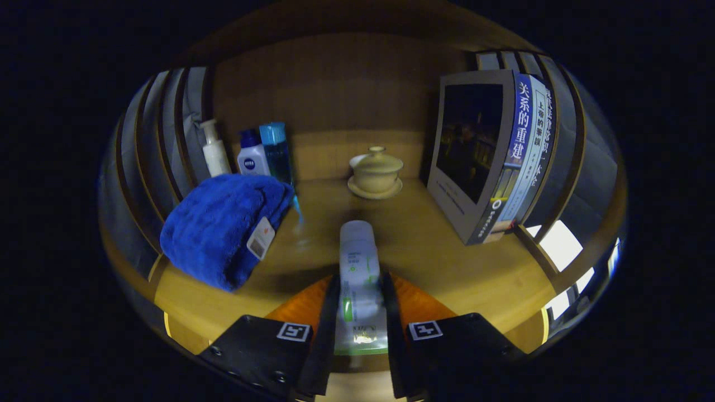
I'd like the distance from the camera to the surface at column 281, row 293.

26.2cm

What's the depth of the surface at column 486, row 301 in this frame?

25.1cm

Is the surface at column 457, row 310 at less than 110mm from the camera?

nope

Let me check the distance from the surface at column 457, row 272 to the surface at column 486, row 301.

10.3cm

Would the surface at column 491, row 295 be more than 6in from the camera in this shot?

yep

